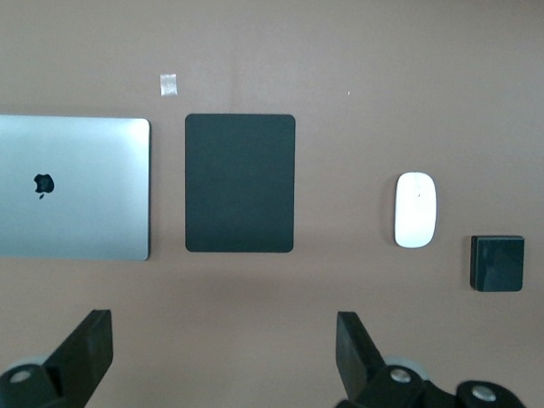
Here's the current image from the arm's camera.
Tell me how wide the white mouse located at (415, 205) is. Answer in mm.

60 millimetres.

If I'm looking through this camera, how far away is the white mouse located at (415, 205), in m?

0.557 metres.

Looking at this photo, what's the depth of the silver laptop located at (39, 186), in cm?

55.8 centimetres.

